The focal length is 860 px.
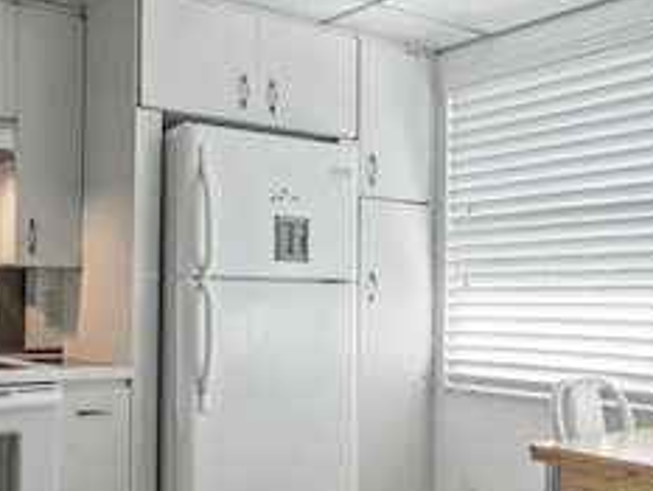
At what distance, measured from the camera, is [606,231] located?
3488mm

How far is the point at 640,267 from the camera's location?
11.1 feet

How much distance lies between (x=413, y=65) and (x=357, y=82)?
375mm

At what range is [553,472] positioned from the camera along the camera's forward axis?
263cm

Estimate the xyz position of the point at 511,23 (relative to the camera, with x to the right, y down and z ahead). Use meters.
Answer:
(0.74, -0.92, 3.77)

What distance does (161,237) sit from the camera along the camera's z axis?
3.17 metres

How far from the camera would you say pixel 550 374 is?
11.9ft

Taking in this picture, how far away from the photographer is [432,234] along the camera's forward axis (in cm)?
408

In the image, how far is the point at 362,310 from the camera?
3.79m

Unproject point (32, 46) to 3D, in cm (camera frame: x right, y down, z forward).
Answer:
(-115, -77, 323)

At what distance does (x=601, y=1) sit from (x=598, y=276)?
3.46 ft

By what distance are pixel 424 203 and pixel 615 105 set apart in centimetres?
93

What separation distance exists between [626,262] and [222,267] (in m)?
1.51

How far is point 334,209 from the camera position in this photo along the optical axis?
11.5 ft

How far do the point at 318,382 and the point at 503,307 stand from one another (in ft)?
3.00

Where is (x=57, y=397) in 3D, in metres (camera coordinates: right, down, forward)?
(-0.90, 0.50, 2.77)

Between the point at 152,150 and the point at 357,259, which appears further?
the point at 357,259

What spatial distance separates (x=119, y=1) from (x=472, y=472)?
8.02ft

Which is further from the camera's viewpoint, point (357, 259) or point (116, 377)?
point (357, 259)

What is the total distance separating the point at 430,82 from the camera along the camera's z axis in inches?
163
